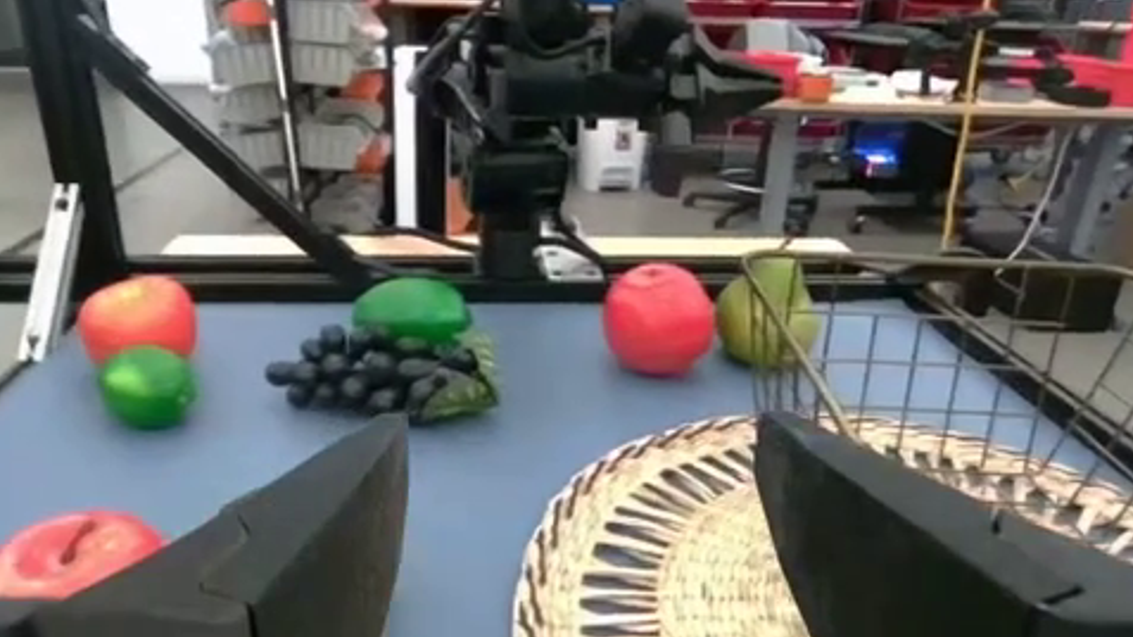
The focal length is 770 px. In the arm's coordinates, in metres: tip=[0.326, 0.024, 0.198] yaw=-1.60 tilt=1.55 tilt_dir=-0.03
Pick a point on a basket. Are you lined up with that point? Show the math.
Basket: pixel (1091, 571)
Spot straight below the gripper: below the image
Offset right in the image: about 0.036 m
Offset up in the image: about -0.046 m (as if seen from straight overhead; perspective puts the point's pixel above the landing spot)
Image right, in the arm's axes = (cos(yaw), sin(yaw)) = (cos(-1.60), sin(-1.60)) = (-0.029, -1.000)
Image up, in the arm's axes = (-sin(yaw), cos(yaw)) = (1.000, -0.029)
Move = offset right * image right + offset up * image up = 0.036 * (-0.029, -1.000) + (-0.046) * (1.000, -0.029) = (-0.047, -0.035) m
Goal = tip + move = (0.326, 0.024) + (-0.047, -0.035) = (0.279, -0.011) m
Distance to move = sqrt((-0.047)^2 + (-0.035)^2) = 0.059 m
Lined up (within 0.02 m)? 0.059 >= 0.02, so no
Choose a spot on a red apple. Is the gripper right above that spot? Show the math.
Red apple: pixel (659, 307)
Spot straight below the gripper: below the image
Offset right in the image: about 0.094 m
Offset up in the image: about 0.394 m
Image right, in the arm's axes = (cos(yaw), sin(yaw)) = (cos(-1.60), sin(-1.60)) = (-0.029, -1.000)
Image up, in the arm's axes = (-sin(yaw), cos(yaw)) = (1.000, -0.029)
Move = offset right * image right + offset up * image up = 0.094 * (-0.029, -1.000) + 0.394 * (1.000, -0.029) = (0.391, -0.105) m
Goal = tip + move = (0.326, 0.024) + (0.391, -0.105) = (0.717, -0.081) m
Distance to move = sqrt(0.391^2 + (-0.105)^2) = 0.405 m
Lined up (within 0.02 m)? 0.405 >= 0.02, so no
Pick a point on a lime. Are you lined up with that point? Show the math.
Lime: pixel (148, 381)
Spot straight below the gripper: below the image
Offset right in the image: about -0.227 m
Offset up in the image: about 0.318 m
Image right, in the arm's axes = (cos(yaw), sin(yaw)) = (cos(-1.60), sin(-1.60)) = (-0.029, -1.000)
Image up, in the arm's axes = (-sin(yaw), cos(yaw)) = (1.000, -0.029)
Move = offset right * image right + offset up * image up = -0.227 * (-0.029, -1.000) + 0.318 * (1.000, -0.029) = (0.325, 0.218) m
Goal = tip + move = (0.326, 0.024) + (0.325, 0.218) = (0.651, 0.242) m
Distance to move = sqrt(0.325^2 + 0.218^2) = 0.391 m
Lined up (within 0.02 m)? 0.391 >= 0.02, so no
